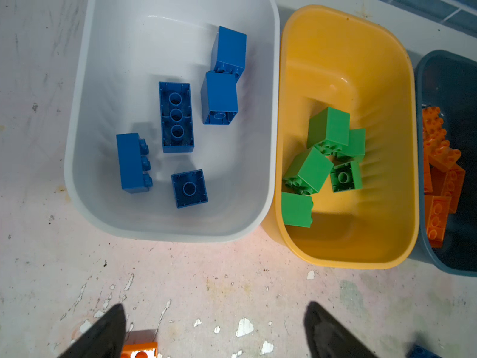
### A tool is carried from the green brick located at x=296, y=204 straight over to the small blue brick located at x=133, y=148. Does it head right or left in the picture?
left

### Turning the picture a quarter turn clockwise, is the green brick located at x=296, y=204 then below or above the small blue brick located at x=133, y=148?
below

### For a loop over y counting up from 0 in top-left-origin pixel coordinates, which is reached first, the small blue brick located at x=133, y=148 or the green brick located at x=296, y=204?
the small blue brick

